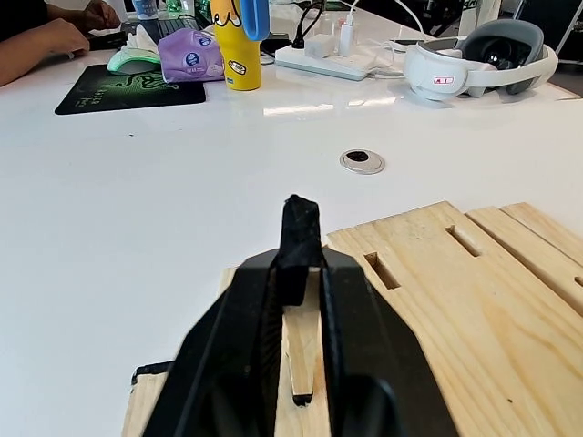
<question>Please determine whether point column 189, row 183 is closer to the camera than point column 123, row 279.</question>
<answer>No.</answer>
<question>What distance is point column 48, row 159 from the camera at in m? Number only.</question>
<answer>0.324</answer>
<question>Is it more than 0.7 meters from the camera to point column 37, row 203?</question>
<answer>No.</answer>
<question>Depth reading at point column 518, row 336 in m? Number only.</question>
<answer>0.177</answer>
